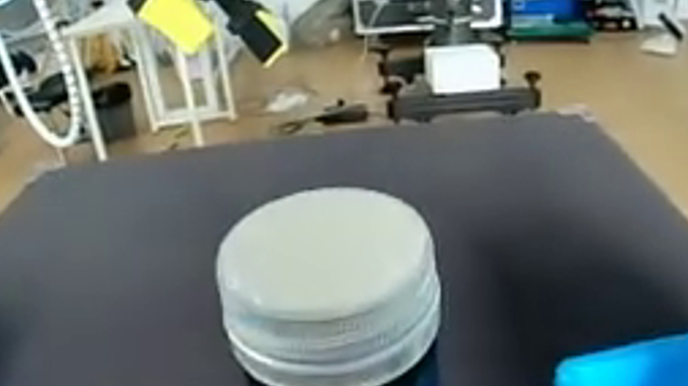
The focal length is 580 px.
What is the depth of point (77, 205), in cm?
55.4
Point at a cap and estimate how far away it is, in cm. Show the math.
Position in the image: (327, 275)
Edge pixels: (224, 306), (437, 278)
Span in the image = sqrt((437 - 224)**2 + (306 - 278)**2) = 215 px
True span ~ 3.6 cm
Distance = focal length * true span / span in the image = 580 * 3.6 / 215 = 9.7 cm
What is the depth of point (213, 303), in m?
0.406
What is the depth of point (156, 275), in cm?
43.8
